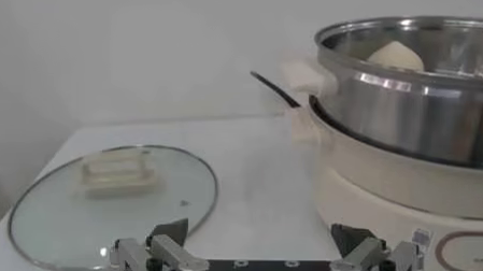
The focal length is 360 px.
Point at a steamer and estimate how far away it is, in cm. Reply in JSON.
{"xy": [455, 84], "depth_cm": 26.4}
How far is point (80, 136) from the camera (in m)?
0.680
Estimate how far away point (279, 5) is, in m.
0.628
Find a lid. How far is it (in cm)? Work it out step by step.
Location: (116, 202)
Edge pixels: (14, 247), (207, 163)
Size in pixels = sqrt((207 - 14)^2 + (247 - 163)^2) = 210 px
Physical size ≈ 27.6 cm
Depth = focal length * physical size / size in pixels = 360 * 27.6 / 210 = 47.3 cm
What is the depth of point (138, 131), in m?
0.684
